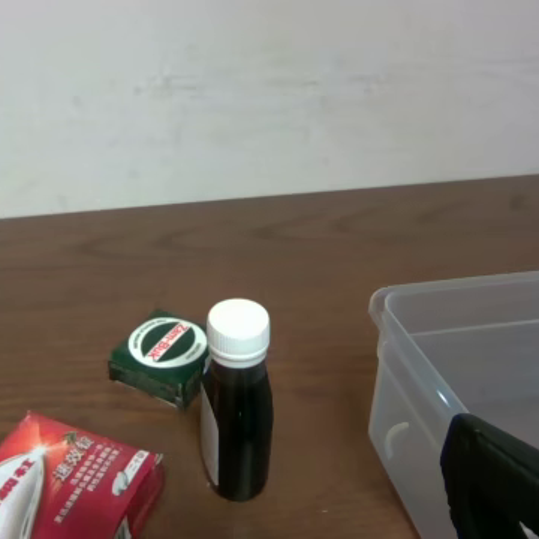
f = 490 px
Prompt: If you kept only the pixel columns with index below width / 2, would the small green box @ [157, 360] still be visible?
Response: yes

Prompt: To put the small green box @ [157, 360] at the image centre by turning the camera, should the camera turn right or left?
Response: left

